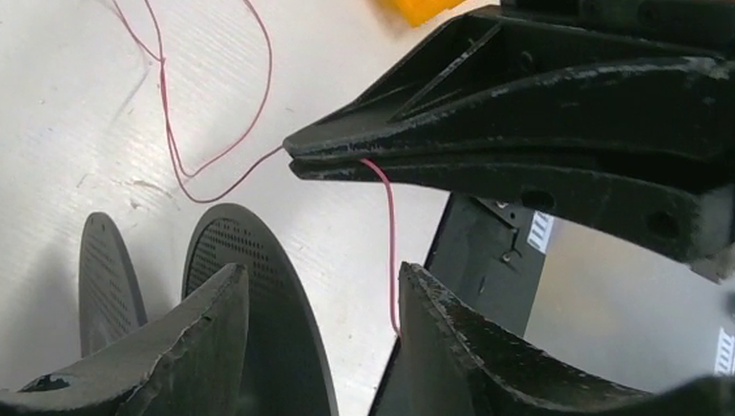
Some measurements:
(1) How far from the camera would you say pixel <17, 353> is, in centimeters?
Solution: Approximately 32.2 cm.
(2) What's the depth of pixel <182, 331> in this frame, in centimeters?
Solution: It's roughly 9.3 cm from the lens.
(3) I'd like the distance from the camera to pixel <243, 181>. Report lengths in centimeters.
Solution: It's roughly 41.7 cm from the lens.
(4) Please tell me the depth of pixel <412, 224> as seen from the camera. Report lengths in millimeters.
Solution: The camera is 500 mm from pixel <412, 224>.
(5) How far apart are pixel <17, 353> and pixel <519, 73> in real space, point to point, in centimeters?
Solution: I get 31.9 cm.
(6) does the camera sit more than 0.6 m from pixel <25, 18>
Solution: No
